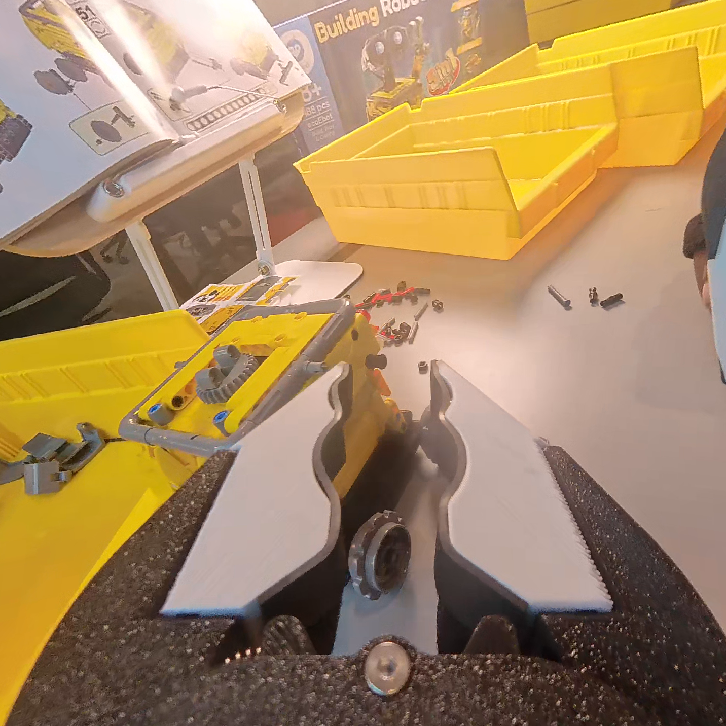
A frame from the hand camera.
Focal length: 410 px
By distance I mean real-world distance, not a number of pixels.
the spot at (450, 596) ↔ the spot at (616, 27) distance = 75.7cm.
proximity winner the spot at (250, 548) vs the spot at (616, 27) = The spot at (250, 548).
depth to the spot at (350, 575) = 19.1cm.
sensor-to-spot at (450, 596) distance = 7.1cm.
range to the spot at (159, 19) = 37.8cm.
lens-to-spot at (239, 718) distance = 4.4cm.
